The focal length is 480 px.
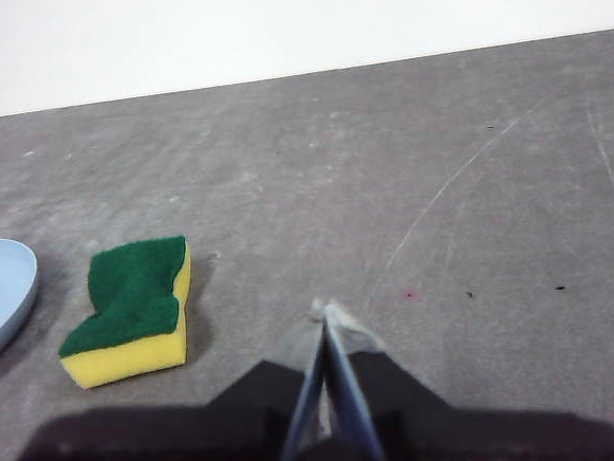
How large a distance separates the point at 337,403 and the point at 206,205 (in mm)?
372

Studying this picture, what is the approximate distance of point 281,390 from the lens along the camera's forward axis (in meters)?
0.085

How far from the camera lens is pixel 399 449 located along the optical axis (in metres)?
0.060

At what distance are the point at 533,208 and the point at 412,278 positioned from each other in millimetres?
119

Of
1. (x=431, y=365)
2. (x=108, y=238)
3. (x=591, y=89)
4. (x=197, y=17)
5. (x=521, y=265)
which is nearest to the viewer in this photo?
(x=431, y=365)

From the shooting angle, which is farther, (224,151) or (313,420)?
(224,151)

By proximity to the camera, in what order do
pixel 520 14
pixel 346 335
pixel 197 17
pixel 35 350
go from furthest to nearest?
pixel 197 17, pixel 520 14, pixel 35 350, pixel 346 335

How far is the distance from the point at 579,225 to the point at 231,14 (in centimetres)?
60.3

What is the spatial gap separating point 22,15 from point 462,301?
0.820 meters

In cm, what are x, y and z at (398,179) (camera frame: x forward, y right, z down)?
(43.3, 8.4, -4.7)

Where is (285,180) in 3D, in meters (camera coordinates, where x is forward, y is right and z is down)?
(0.473, -0.021, -0.050)

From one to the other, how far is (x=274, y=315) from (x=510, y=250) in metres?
0.168

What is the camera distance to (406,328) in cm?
28.7

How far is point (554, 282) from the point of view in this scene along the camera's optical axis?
0.963 feet

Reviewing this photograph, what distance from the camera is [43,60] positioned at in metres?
0.808

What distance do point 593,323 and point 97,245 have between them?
15.29 inches

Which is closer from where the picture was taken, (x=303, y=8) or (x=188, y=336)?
(x=188, y=336)

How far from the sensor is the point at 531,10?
682 mm

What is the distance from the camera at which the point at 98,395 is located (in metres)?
0.289

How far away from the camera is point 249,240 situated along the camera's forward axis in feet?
1.300

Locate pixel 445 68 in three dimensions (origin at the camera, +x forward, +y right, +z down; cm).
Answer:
(66.6, 19.6, -23.0)

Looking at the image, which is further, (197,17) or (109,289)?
(197,17)

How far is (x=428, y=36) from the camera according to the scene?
2.360 ft
